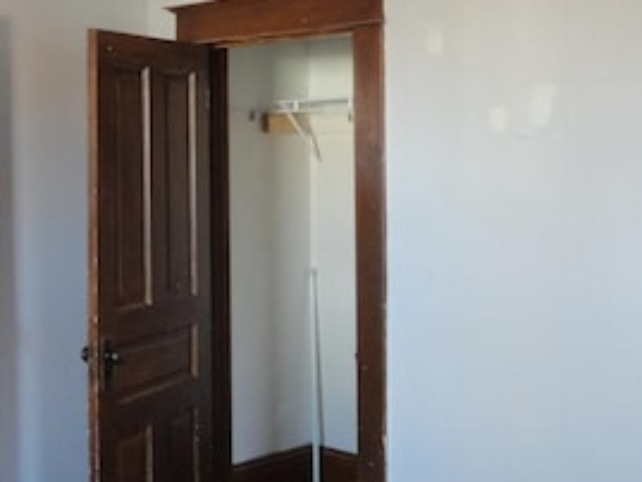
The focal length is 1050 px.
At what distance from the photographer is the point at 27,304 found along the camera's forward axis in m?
4.17

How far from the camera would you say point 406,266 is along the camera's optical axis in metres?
3.69

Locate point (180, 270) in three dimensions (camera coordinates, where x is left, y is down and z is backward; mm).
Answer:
(563, 119, -4153)

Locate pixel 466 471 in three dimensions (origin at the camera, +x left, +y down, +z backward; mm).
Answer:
(-471, 760, -3602)

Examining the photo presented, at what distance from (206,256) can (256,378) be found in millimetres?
822

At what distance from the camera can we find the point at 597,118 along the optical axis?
325 cm

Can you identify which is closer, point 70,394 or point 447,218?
point 447,218

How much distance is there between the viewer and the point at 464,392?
3591 mm

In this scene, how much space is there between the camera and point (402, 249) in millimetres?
3694

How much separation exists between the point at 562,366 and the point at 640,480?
0.39 meters

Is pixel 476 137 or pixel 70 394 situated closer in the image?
pixel 476 137

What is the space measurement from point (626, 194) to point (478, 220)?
0.49 m

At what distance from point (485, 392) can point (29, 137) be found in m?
2.03

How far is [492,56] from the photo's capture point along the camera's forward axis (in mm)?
3453

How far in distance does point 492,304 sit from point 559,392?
1.12ft

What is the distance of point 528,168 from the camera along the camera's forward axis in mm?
3400

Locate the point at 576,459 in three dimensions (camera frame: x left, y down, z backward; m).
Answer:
(-0.77, 0.66, -3.36)

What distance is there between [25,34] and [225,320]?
1.47 metres

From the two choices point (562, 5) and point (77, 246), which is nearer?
point (562, 5)

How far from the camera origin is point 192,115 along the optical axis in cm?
417

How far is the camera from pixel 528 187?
3404mm
